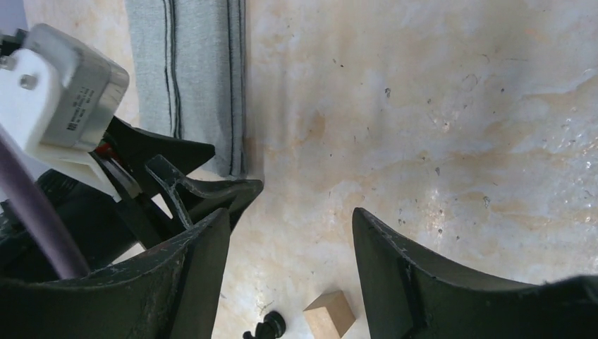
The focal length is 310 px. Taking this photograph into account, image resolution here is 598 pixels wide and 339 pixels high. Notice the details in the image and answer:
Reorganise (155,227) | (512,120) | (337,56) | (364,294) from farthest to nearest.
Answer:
(337,56), (155,227), (512,120), (364,294)

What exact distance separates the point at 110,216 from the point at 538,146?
23.1 centimetres

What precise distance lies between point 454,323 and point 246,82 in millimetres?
242

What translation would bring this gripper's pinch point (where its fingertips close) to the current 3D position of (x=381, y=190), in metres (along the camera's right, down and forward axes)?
(0.059, -0.008, 0.055)

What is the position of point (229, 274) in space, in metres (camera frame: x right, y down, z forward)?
(-0.075, 0.110, 0.326)

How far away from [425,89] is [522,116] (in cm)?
5.0

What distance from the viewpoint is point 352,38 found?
0.197 meters

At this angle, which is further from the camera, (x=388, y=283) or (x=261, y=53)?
(x=261, y=53)

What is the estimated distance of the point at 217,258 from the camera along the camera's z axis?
0.405 feet

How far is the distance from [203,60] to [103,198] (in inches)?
6.54

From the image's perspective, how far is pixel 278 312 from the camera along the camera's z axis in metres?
0.289

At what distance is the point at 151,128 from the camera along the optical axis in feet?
1.203

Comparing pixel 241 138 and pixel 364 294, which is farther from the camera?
pixel 241 138

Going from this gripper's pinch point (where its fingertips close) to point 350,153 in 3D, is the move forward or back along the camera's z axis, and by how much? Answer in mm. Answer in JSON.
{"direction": "forward", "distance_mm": 64}

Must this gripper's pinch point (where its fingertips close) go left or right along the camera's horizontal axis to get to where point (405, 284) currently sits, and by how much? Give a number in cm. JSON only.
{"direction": "right", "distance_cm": 3.2}

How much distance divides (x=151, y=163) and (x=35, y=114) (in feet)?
0.187

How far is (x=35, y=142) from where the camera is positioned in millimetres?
121

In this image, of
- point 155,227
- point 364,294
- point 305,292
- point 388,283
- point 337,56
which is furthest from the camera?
point 305,292

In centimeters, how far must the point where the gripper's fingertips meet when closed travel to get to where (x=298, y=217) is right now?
10.5

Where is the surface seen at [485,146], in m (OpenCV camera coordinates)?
(0.100, -0.013, 0.163)

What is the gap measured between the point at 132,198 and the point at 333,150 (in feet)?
0.432

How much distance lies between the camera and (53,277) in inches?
6.19

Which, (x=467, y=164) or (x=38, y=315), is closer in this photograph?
(x=38, y=315)

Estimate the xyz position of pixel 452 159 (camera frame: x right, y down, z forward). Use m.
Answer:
(0.088, -0.007, 0.174)

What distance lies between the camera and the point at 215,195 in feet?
0.655

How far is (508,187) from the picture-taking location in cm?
16.0

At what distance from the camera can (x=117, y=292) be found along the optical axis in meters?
0.055
